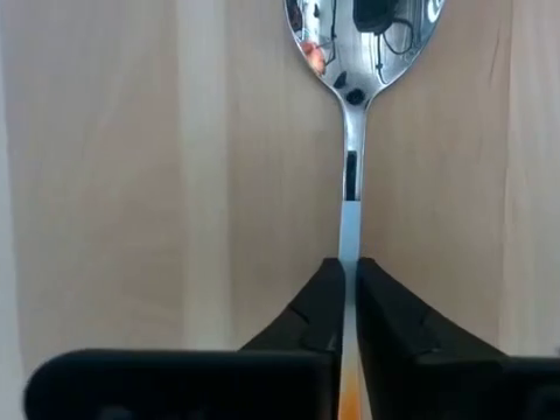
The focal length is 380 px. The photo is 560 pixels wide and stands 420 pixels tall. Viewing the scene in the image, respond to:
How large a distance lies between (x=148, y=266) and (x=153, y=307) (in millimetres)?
10

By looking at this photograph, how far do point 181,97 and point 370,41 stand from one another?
0.046m

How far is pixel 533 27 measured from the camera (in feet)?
0.279

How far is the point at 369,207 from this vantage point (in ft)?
0.300

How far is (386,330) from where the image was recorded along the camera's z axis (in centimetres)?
6.7

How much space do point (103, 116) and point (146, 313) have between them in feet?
0.156

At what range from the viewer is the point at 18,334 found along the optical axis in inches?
3.77

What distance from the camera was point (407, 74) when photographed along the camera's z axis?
8.8cm

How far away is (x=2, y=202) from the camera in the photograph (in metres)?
0.092

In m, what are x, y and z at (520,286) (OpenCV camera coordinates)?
(0.063, 0.020, 0.093)

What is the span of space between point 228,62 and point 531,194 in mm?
81

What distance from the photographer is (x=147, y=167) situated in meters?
0.091

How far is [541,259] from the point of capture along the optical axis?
0.302 ft

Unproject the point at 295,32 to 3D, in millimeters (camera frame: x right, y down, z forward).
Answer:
(4, -41, 87)
